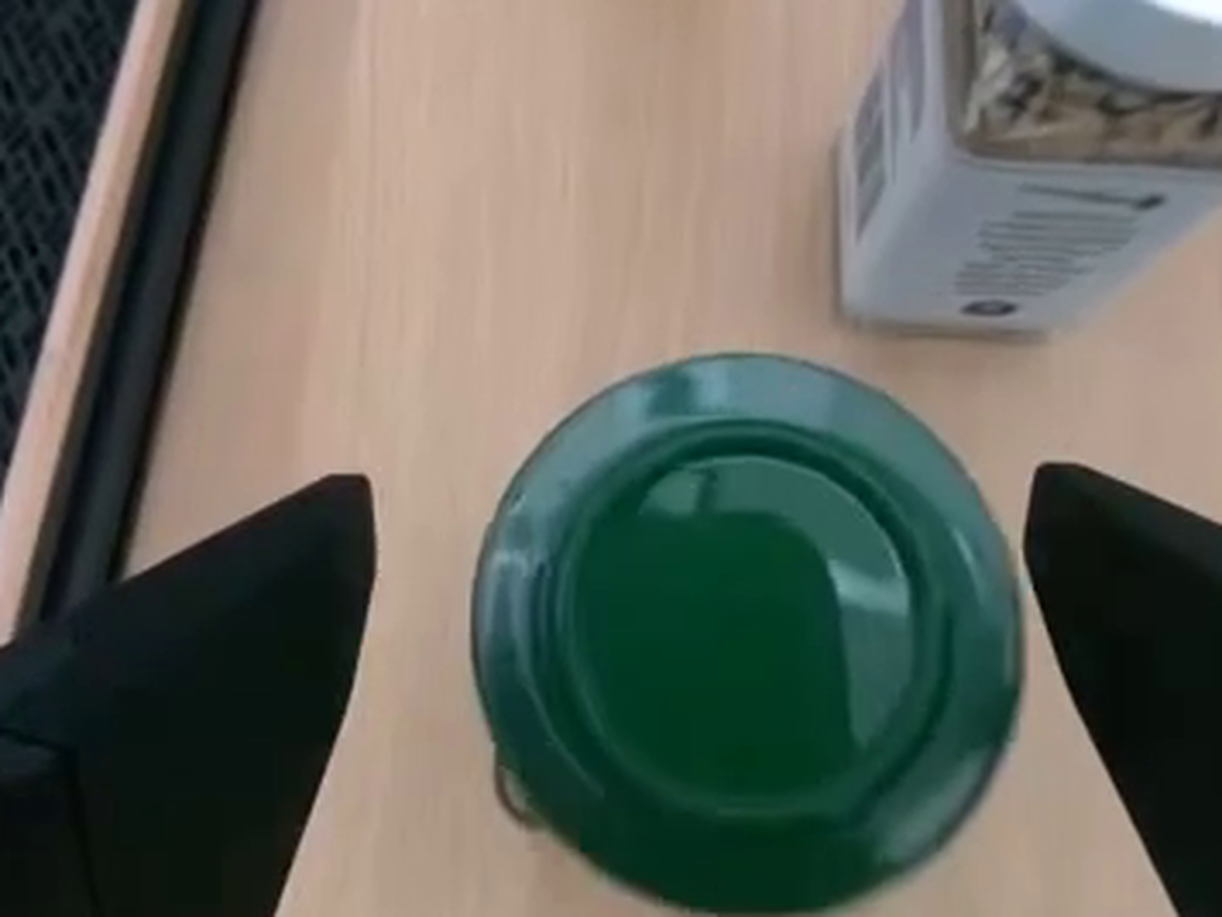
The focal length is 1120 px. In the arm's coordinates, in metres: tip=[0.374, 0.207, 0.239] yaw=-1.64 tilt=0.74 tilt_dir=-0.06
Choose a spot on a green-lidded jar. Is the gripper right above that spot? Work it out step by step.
Green-lidded jar: at (750, 633)
Going straight down, the gripper lands at: (719, 522)
Offset right in the picture ~ 0.001 m
Offset up in the picture ~ -0.013 m
Picture right, in the arm's axes = (cos(yaw), sin(yaw)) = (cos(-1.64), sin(-1.64)) = (-0.069, -0.998)
Picture up, in the arm's axes = (-sin(yaw), cos(yaw)) = (0.998, -0.069)
Move = offset right * picture right + offset up * picture up = 0.001 * (-0.069, -0.998) + (-0.013) * (0.998, -0.069) = (-0.013, 0.000) m
New position = tip + move = (0.374, 0.207) + (-0.013, 0.000) = (0.361, 0.207) m
Length of the move = sqrt((-0.013)**2 + 0.000**2) = 0.013 m
Lined up (within 0.02 m)? 0.013 < 0.02, so yes
